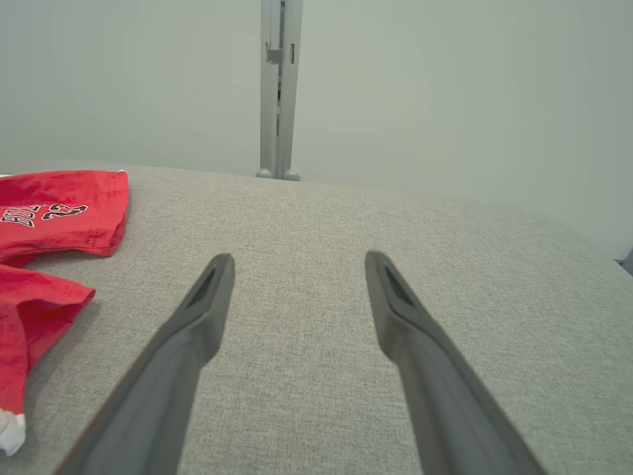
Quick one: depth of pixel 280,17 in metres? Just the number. 0.615
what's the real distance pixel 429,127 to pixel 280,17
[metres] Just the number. 0.376
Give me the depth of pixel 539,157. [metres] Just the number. 0.778
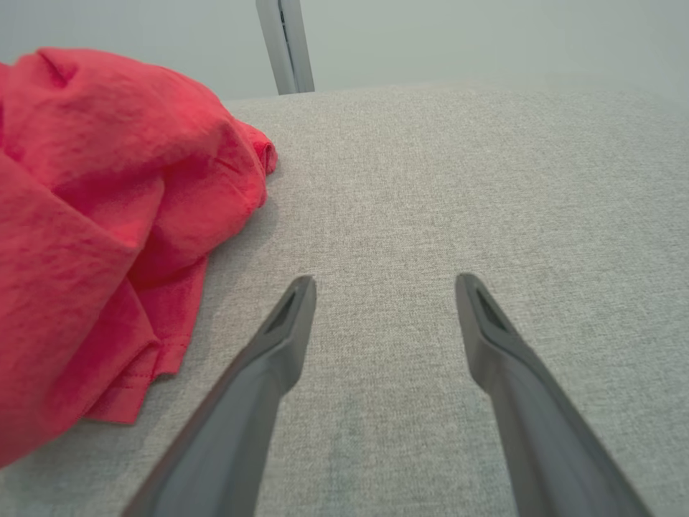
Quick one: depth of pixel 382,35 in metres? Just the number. 0.650
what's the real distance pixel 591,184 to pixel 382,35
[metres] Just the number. 0.577
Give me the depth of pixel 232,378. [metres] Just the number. 0.073
